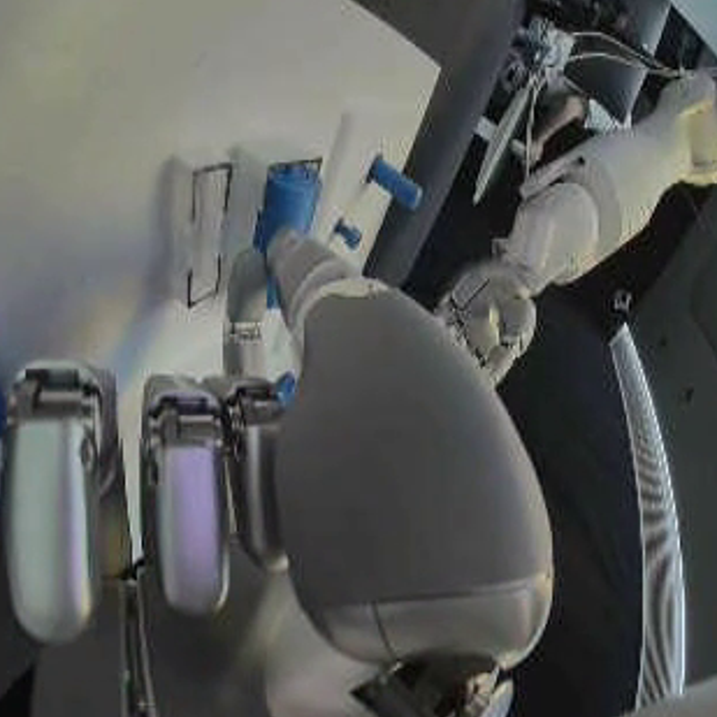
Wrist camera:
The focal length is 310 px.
(1) Order the surface at (x=342, y=54) and the surface at (x=73, y=161) by distance to the camera: which is closest?
Solution: the surface at (x=73, y=161)
(2) What depth does the camera see the surface at (x=242, y=216) at? Roughly is fine.
Solution: 13 centimeters
(3) Check which of the surface at (x=513, y=117) and the surface at (x=59, y=330) is farther from the camera.
Solution: the surface at (x=513, y=117)
